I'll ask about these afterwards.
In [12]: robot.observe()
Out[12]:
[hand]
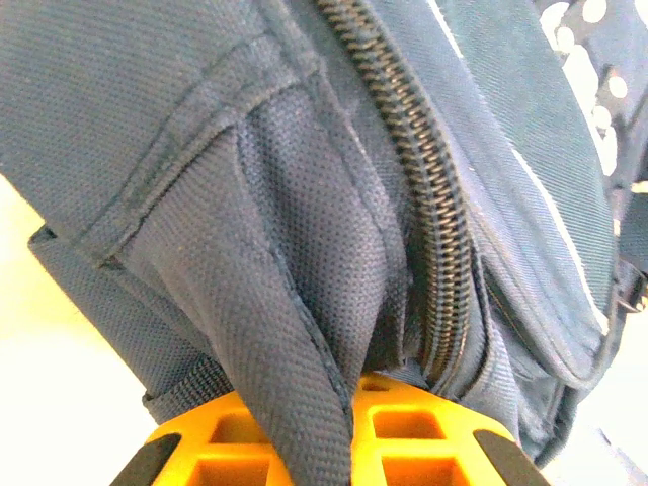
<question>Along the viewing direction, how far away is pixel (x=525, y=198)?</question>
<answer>approximately 13.8 cm</answer>
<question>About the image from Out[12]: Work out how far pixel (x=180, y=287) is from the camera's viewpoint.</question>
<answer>approximately 6.2 cm</answer>
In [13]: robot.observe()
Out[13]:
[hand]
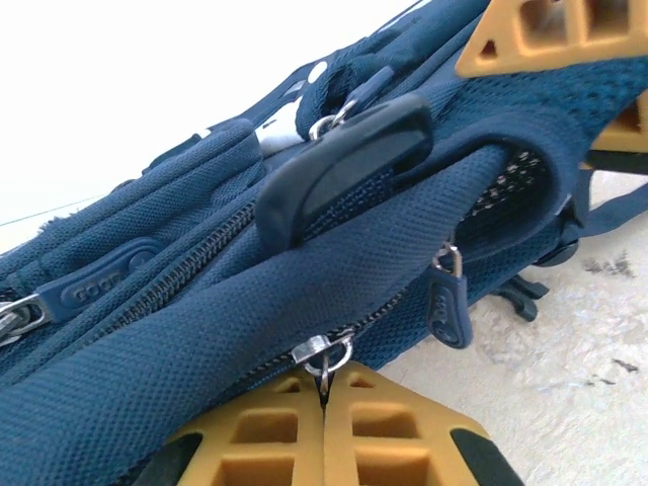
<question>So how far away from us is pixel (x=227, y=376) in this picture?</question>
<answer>approximately 6.7 cm</answer>
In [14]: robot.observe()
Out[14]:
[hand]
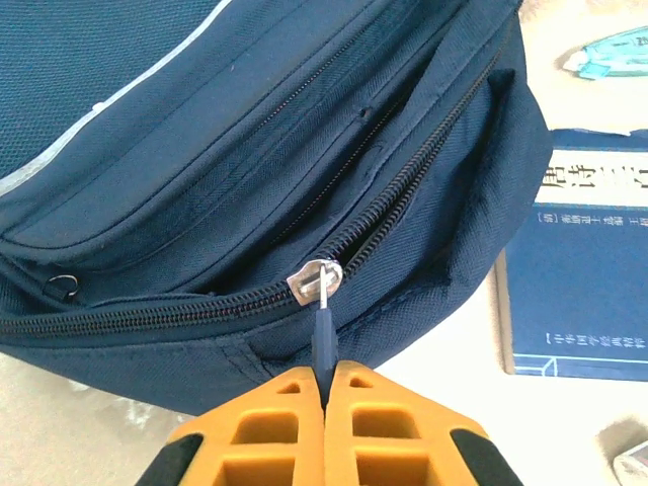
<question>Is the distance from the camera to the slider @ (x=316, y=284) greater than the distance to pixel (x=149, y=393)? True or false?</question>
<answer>false</answer>
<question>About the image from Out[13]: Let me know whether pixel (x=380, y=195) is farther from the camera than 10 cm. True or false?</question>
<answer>false</answer>
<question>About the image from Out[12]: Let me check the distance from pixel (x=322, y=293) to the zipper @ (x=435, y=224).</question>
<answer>approximately 2.2 cm</answer>
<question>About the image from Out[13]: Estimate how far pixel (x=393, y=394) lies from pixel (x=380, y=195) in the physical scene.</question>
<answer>approximately 3.8 cm</answer>
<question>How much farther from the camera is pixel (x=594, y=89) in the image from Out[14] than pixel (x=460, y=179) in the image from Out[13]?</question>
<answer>16.6 cm</answer>
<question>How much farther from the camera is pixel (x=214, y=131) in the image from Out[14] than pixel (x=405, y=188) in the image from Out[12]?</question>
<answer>8.9 cm</answer>
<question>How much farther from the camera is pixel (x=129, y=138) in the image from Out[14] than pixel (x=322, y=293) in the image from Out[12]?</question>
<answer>9.6 cm</answer>
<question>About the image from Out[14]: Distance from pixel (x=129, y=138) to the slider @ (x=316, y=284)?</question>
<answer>approximately 10.6 cm</answer>
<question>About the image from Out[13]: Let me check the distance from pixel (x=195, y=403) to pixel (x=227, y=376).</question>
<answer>approximately 0.6 cm</answer>
